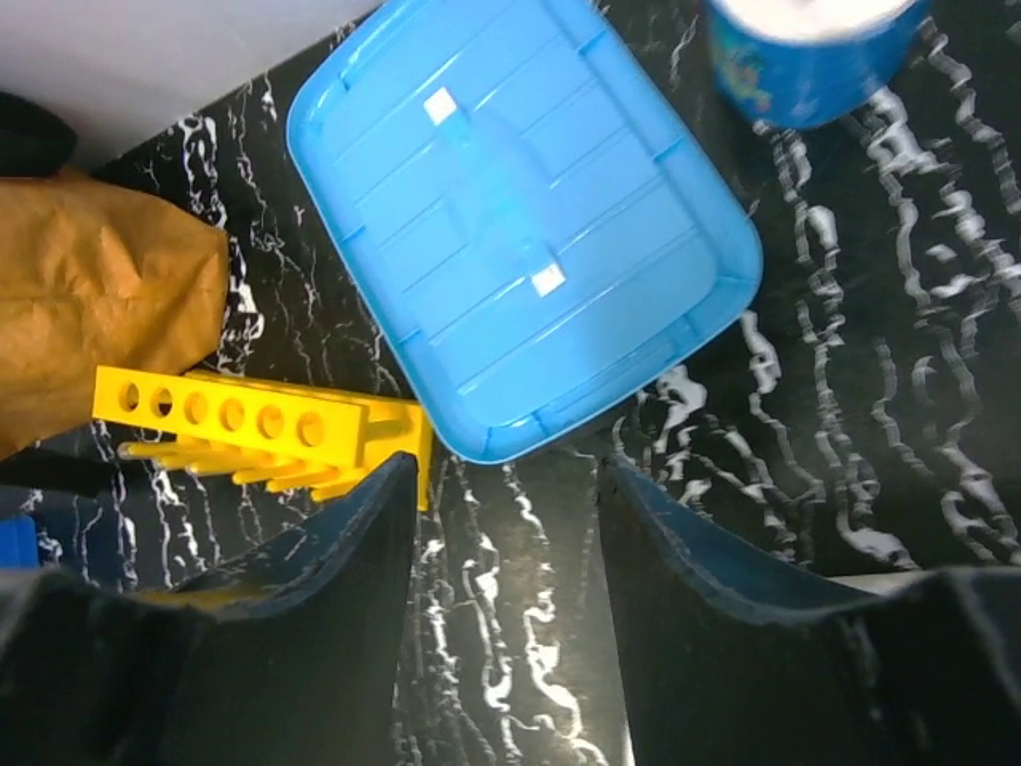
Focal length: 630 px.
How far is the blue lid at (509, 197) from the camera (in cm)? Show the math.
Real size ≈ 24.8 cm
Opposite edges: (362, 296), (662, 96)
Size in pixels = sqrt((662 - 362)^2 + (296 - 96)^2) = 361 px
Depth = focal length * real size / size in pixels = 630 * 24.8 / 361 = 43.3 cm
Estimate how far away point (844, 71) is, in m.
0.316
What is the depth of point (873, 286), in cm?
36.1
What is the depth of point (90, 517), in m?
0.576
